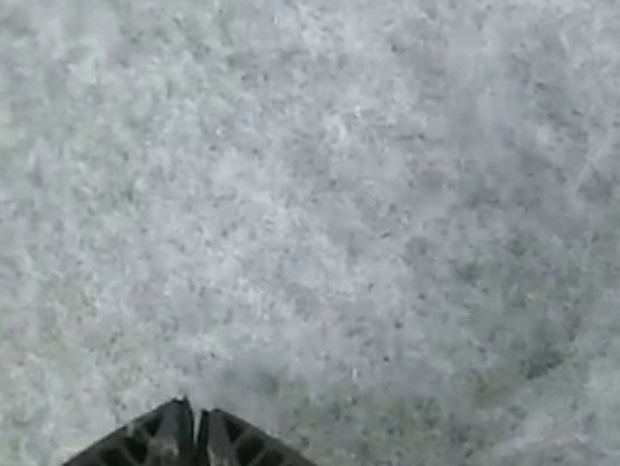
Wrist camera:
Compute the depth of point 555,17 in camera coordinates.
Approximately 176 millimetres.
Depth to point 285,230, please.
Approximately 152 millimetres.
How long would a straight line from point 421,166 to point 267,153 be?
Approximately 30 millimetres.
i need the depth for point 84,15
Approximately 153 millimetres.
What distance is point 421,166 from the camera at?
Approximately 161 millimetres.
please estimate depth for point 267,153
Approximately 155 millimetres.
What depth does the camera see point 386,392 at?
Approximately 148 millimetres.
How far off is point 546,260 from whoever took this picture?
Approximately 161 millimetres.
